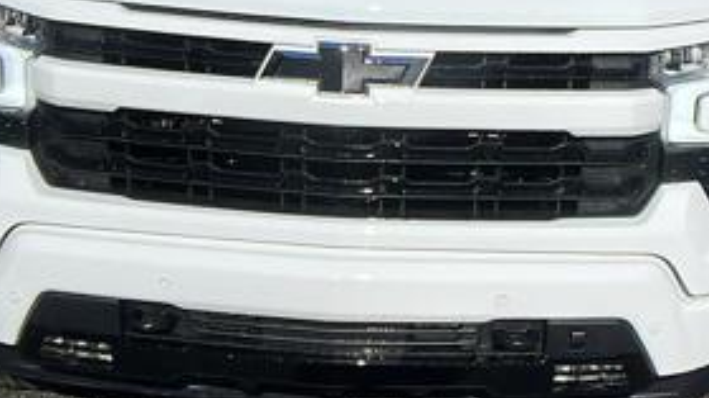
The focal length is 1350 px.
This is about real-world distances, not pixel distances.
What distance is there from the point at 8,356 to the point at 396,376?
909 mm

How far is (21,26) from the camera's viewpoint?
3.12 metres

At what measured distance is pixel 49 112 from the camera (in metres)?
3.04

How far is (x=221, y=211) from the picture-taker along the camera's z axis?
2.99 metres

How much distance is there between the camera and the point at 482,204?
297 cm

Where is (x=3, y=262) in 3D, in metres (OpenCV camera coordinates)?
(-0.78, 0.14, 3.08)

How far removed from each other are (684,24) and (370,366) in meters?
1.04

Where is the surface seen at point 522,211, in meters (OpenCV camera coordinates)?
(0.37, 0.03, 2.98)

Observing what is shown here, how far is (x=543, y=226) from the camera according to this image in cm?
296

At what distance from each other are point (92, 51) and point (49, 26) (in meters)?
0.12

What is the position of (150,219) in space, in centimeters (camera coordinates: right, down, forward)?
(-44, 4, 299)

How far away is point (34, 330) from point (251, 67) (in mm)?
782

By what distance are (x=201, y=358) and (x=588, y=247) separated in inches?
35.0

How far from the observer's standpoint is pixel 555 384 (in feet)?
10.0

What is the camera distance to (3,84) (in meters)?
3.09

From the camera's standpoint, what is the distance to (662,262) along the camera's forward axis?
2.99 metres

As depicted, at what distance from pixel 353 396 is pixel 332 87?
0.70 metres

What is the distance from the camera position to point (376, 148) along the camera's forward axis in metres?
2.92
